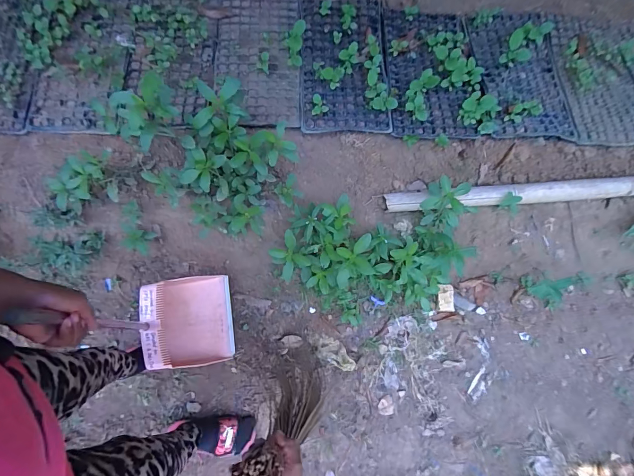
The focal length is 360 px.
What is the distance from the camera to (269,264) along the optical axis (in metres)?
1.25

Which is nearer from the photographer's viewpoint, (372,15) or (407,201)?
(407,201)

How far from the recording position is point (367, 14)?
1276 mm

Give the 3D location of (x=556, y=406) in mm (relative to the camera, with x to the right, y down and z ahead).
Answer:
(825, 583, 1236)

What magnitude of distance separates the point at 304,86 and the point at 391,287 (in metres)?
0.70

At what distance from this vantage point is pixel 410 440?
1146 millimetres

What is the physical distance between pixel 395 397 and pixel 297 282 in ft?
1.67

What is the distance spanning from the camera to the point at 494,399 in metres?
1.24

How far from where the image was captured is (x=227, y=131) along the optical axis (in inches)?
37.80

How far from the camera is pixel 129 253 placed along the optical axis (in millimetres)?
1193

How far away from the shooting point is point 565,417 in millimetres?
1224

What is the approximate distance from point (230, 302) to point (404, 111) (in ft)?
2.73

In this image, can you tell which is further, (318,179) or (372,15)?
(372,15)

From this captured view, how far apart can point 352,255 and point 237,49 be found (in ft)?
2.62

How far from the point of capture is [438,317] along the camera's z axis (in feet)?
4.29

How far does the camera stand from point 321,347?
3.971 ft

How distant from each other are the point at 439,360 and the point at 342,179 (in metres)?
0.71

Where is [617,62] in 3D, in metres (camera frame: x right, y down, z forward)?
(1.038, -0.606, 1.286)

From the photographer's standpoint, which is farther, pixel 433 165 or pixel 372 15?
pixel 372 15

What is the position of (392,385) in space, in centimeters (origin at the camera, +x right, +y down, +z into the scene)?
(25.6, 50.0, 119.8)

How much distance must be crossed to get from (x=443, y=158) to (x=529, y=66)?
46.4cm
